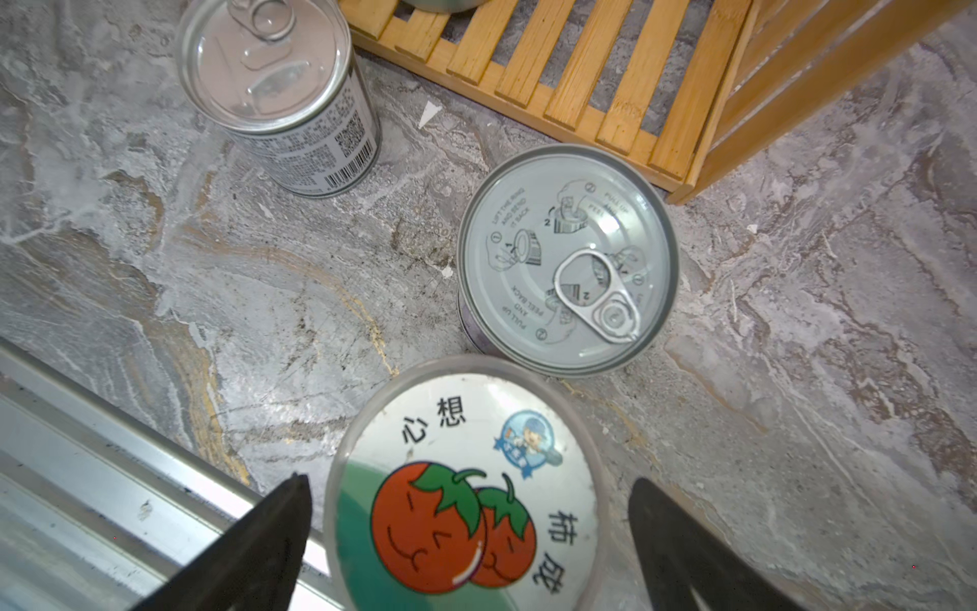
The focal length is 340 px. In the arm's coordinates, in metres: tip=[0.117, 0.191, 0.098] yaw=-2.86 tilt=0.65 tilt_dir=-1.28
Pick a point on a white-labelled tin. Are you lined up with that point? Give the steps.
White-labelled tin: at (266, 60)
Spot straight below the gripper: (471, 492)
Error right in the picture: about -0.091 m
Error up in the picture: about 0.156 m
Picture right, in the arm's axes = (cos(yaw), sin(yaw)) = (cos(-2.86), sin(-2.86)) = (-0.961, -0.278)
Picture up, in the arm's axes = (-sin(yaw), cos(yaw)) = (0.278, -0.961)
Move = error right * picture right + error up * picture up = -0.091 * (-0.961, -0.278) + 0.156 * (0.278, -0.961) = (0.131, -0.125) m
New position = tip + move = (0.117, 0.191) + (0.131, -0.125) = (0.248, 0.066) m
Distance to move = sqrt(0.131^2 + (-0.125)^2) = 0.181 m
Lined up (within 0.02 m)? 0.181 >= 0.02, so no
